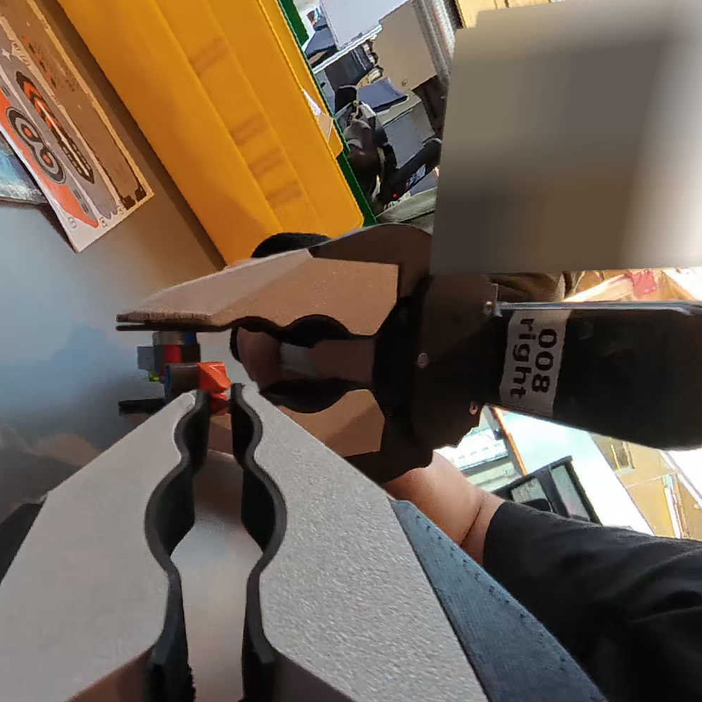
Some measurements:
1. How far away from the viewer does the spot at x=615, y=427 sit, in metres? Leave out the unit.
0.212
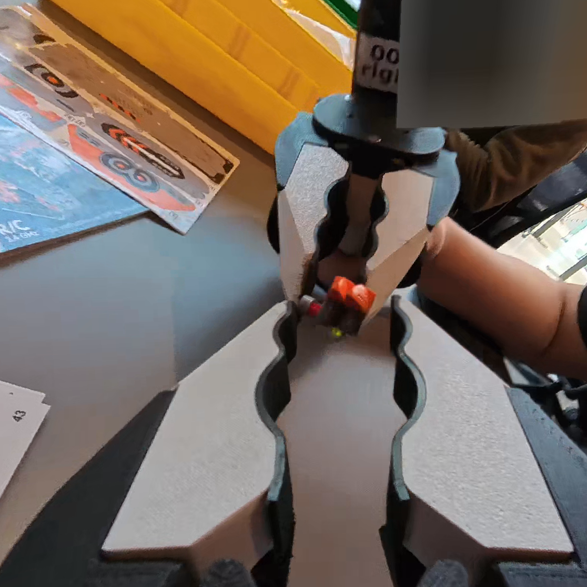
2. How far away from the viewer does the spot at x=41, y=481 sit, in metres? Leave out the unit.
0.146
